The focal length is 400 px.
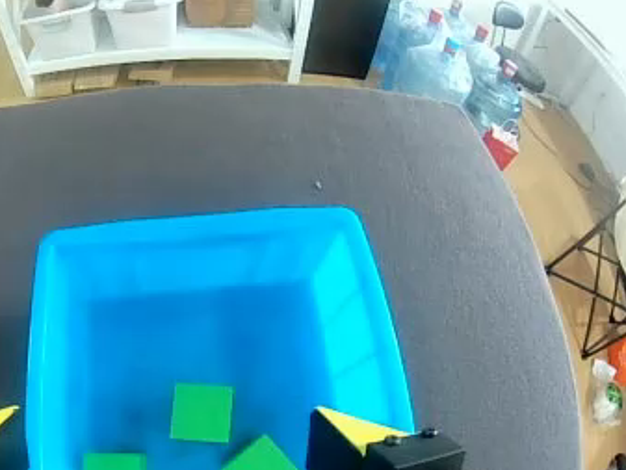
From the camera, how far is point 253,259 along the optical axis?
21.9cm

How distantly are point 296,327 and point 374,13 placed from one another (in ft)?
5.000

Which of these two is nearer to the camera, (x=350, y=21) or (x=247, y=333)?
(x=247, y=333)

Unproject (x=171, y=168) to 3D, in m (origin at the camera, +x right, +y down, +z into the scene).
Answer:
(-0.109, -0.054, 0.293)

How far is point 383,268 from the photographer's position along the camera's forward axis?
29.0cm

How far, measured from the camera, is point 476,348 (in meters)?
0.277

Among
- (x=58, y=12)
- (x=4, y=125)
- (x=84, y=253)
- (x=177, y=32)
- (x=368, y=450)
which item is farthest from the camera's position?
(x=177, y=32)

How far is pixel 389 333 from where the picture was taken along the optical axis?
0.184 metres

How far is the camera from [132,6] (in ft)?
3.598

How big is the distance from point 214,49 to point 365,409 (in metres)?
1.451

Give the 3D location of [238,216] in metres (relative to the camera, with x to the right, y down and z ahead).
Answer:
(-0.037, -0.009, 0.196)

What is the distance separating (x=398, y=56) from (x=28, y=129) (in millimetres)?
1450

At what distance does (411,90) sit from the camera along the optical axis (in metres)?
1.383

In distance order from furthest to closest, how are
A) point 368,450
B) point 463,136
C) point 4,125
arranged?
point 463,136, point 4,125, point 368,450

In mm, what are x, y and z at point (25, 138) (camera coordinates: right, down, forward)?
(-251, -98, 279)

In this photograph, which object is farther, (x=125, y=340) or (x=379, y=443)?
(x=125, y=340)

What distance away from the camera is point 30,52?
1.130 m

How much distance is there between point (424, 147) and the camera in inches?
14.88

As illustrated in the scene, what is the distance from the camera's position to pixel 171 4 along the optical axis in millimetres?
1147

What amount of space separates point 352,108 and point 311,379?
0.872 ft

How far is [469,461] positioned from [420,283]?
0.446 feet

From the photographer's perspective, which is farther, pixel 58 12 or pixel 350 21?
pixel 350 21

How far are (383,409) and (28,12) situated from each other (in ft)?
5.062
